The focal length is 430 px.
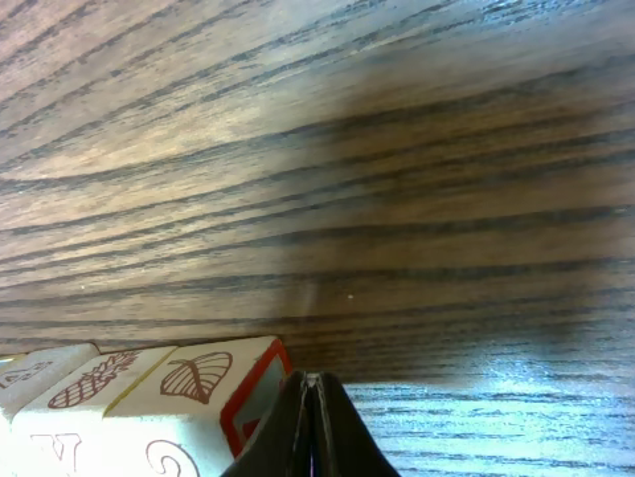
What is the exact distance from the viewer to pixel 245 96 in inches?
3.47

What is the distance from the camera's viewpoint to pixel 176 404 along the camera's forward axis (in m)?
0.084

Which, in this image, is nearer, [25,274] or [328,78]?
[328,78]

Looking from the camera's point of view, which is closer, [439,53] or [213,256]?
[439,53]

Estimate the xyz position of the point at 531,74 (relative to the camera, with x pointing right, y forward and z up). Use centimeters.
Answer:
(3.6, 7.2, 2.7)

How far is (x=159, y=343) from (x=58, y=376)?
2.8cm

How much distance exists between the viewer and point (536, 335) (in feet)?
0.279

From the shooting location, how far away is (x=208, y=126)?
0.093 meters

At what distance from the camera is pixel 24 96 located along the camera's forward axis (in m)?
0.105

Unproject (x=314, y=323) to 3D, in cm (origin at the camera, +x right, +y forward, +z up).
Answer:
(-0.1, 10.0, -2.0)

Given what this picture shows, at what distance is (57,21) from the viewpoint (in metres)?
0.096

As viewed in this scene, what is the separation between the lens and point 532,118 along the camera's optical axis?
7.4cm

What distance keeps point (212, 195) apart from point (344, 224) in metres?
0.031

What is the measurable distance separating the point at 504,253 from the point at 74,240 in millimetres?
106

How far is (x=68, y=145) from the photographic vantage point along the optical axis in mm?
106

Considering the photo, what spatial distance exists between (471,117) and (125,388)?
0.093m

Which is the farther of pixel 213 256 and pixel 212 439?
pixel 213 256

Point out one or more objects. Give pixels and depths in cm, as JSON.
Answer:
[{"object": "pineapple block", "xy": [86, 379], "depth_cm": 10.8}]
